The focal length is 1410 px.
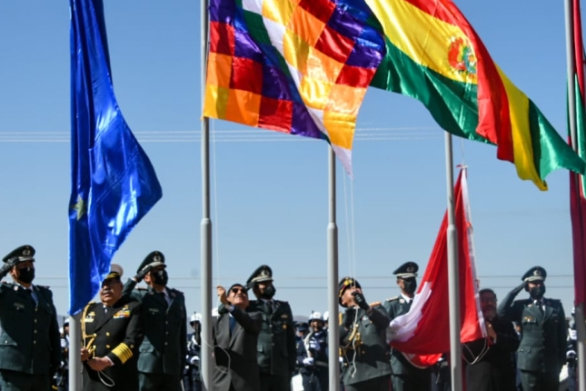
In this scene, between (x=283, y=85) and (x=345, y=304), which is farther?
(x=345, y=304)

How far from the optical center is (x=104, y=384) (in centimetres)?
1311

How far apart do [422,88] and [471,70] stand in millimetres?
502

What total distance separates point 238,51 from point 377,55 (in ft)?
4.35

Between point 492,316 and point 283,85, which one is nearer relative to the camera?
point 283,85

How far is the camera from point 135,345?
43.6 ft

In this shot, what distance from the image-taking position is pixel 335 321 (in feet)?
44.3

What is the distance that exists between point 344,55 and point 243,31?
0.98 meters

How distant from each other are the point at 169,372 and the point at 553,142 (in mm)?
4439

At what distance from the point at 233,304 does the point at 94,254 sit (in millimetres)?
2062

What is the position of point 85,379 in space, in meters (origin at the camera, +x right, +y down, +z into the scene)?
(-1.92, 1.70, 13.20)

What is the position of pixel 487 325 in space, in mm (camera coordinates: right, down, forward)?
(2120, 1412, 15304)

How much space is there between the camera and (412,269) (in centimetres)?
1618

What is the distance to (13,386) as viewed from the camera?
13.0 m

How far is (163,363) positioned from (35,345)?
1430 mm

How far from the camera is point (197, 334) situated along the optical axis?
23.3 metres

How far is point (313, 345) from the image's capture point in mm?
24422

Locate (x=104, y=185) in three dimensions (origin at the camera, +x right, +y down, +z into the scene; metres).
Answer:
(-1.62, -0.09, 12.12)

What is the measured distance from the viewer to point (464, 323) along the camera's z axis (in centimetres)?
1458

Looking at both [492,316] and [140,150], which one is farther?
[492,316]

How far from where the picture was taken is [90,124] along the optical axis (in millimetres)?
12251
